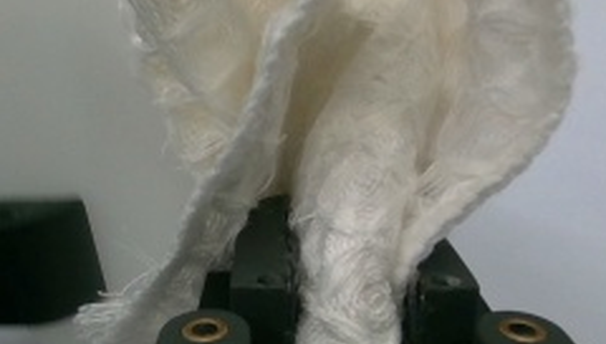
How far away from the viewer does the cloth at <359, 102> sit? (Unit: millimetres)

around 91 millimetres

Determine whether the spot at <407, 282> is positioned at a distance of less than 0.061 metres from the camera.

nope

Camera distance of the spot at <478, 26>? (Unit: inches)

around 3.4 inches

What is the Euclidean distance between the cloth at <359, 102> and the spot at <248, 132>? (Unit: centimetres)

around 1.9 centimetres

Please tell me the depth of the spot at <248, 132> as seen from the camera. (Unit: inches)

around 3.4 inches

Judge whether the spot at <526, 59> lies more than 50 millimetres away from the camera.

yep

